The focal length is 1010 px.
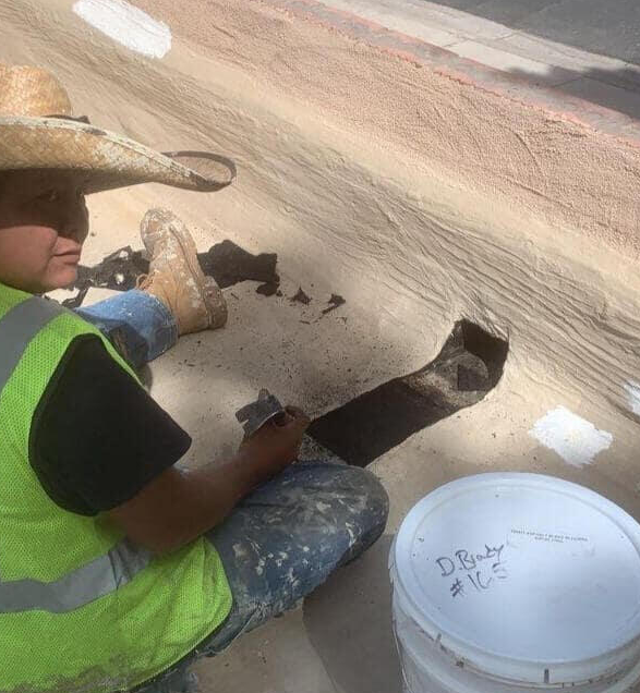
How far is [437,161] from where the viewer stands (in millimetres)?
2991

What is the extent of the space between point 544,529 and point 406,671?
0.35 metres

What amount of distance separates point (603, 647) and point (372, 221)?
193cm

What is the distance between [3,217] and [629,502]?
68.3 inches

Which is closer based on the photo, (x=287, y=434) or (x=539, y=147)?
(x=287, y=434)

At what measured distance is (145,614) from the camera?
190 cm

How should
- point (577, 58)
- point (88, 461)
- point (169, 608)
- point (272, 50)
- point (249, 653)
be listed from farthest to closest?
point (577, 58)
point (272, 50)
point (249, 653)
point (169, 608)
point (88, 461)

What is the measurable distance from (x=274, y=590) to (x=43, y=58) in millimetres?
3014

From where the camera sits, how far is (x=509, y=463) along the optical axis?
9.09 ft

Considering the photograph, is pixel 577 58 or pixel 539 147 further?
pixel 577 58

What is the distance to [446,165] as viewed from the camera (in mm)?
2970

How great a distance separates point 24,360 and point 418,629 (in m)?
0.76

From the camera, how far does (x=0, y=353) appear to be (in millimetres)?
1605

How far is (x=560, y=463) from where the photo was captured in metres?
2.73

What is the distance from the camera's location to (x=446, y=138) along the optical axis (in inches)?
116

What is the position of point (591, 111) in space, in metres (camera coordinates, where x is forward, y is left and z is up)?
(2.65, -0.71, 0.61)

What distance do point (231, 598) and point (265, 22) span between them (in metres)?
2.04

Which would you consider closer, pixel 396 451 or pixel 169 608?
pixel 169 608

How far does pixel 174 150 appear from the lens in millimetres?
3879

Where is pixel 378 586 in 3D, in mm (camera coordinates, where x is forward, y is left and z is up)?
(2434, -141, -580)

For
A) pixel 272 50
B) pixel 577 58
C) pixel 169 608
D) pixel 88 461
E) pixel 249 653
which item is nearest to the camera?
pixel 88 461

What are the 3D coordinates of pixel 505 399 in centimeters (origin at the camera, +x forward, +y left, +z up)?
(294, -54, -15)

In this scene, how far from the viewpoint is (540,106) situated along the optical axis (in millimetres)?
2682
